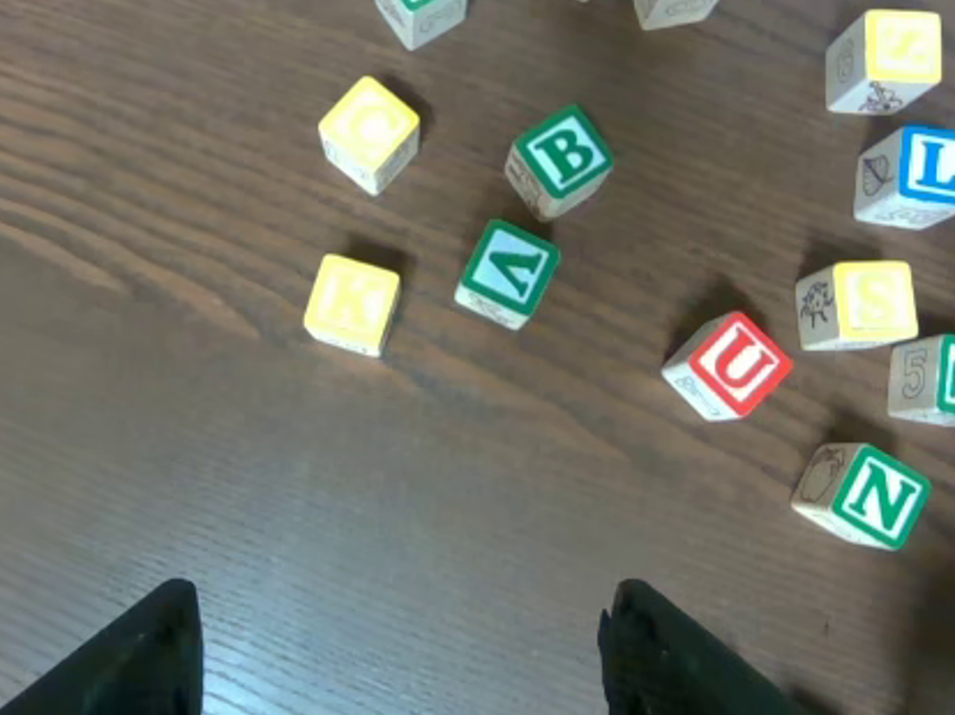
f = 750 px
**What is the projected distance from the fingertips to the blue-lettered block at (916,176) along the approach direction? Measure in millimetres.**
220 mm

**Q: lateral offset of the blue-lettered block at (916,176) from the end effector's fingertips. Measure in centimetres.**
Right by 20.2 cm

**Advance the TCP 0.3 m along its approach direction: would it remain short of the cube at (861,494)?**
No

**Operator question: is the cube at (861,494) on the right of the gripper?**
Yes

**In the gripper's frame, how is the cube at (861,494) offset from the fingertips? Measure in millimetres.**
Right by 171 mm; down by 93 mm; forward by 154 mm

